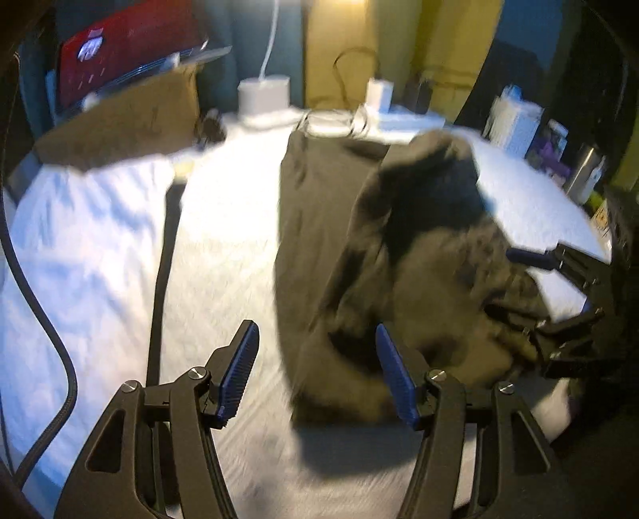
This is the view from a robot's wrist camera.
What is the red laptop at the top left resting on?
A brown cardboard box
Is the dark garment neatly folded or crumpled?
Crumpled, only partly laid flat
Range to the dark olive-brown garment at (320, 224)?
about 21.6 cm
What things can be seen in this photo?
A dark olive-brown garment on a white padded surface, a red laptop on a cardboard box, white devices with cables, some bottles and containers, and black gripper jaws with blue pads.
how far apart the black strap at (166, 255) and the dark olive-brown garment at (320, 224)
about 14.5 cm
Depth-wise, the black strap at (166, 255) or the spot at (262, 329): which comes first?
the spot at (262, 329)
